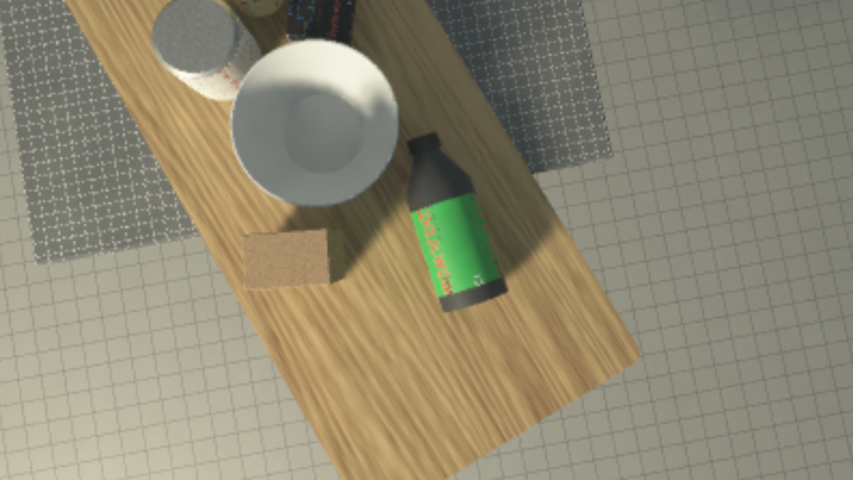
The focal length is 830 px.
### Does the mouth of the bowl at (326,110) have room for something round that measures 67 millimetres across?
yes

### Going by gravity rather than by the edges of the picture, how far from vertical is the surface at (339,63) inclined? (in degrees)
26

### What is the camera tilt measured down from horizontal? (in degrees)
89

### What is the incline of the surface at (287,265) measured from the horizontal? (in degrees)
0

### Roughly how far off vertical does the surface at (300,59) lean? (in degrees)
26

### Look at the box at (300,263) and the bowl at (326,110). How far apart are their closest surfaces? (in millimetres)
21

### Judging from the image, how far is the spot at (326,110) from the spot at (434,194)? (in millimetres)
144

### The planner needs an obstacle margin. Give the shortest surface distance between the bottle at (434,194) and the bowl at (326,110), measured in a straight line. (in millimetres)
23

